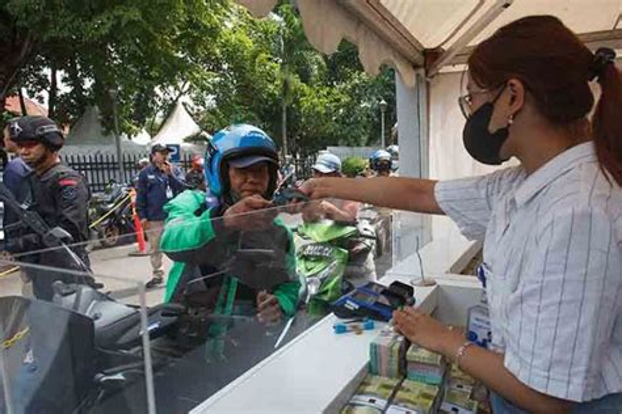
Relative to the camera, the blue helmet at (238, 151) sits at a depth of 2.84 m.
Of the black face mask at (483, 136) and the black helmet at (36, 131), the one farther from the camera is the black helmet.
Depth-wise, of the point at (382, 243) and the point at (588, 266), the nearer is the point at (588, 266).
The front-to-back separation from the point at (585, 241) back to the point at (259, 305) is 0.89 m.
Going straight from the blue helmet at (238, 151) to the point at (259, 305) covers 0.58 m.
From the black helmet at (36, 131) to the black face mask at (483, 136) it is 2.78 m.
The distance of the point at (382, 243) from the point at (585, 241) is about 1.86 m.
